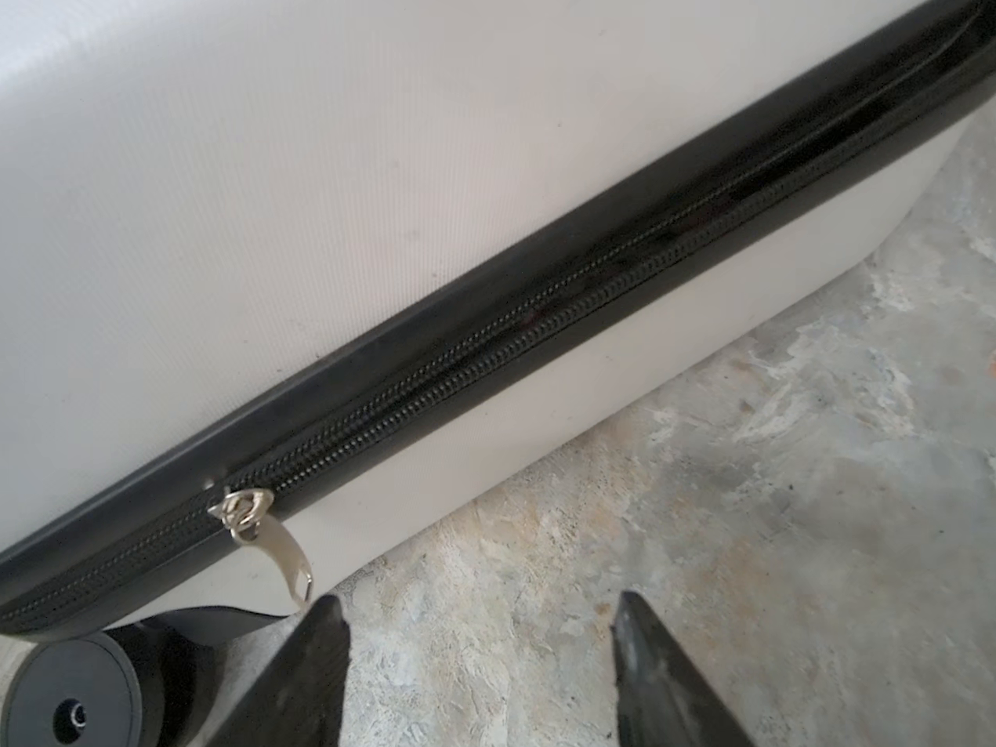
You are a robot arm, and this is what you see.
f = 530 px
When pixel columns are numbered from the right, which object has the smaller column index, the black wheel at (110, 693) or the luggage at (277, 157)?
the luggage

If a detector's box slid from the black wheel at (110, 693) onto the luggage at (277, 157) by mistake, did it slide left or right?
right

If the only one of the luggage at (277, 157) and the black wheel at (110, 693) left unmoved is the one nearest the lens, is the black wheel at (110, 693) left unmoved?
no

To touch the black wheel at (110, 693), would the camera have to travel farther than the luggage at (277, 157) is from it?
yes

